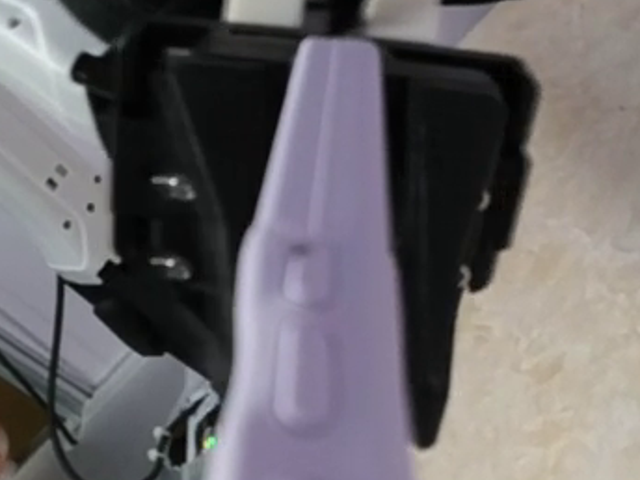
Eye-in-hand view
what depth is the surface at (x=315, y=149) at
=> 9.9 centimeters
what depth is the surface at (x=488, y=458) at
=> 43.4 centimeters
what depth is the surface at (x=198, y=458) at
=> 66.1 centimeters
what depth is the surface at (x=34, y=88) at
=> 37.0 centimeters
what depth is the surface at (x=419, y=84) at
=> 19.0 centimeters
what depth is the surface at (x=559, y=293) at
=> 46.7 centimeters
